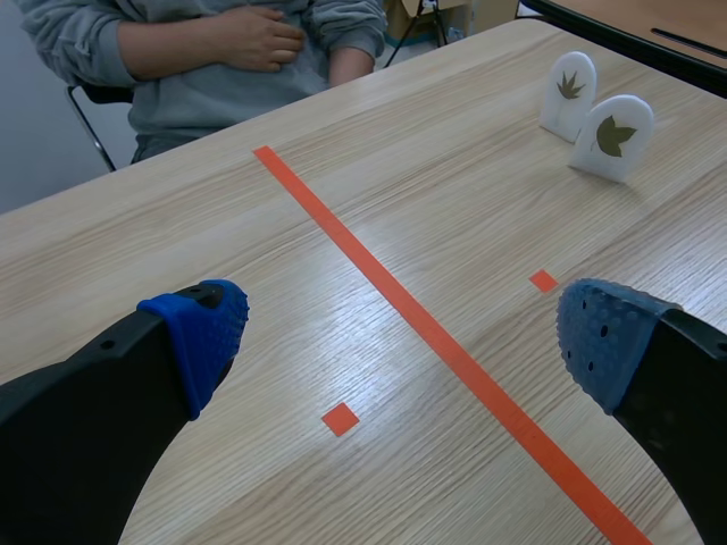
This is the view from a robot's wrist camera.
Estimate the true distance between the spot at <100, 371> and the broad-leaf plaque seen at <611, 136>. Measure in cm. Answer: I'd say 50.7 cm.
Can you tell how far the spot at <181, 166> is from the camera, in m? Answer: The spot at <181, 166> sits about 0.511 m away.
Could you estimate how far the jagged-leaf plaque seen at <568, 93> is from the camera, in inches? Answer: Looks like 19.7 in.
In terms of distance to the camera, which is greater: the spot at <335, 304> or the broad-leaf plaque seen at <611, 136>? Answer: The broad-leaf plaque seen at <611, 136> is further.
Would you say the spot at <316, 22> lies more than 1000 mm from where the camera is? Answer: No.
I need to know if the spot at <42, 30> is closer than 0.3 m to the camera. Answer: No.
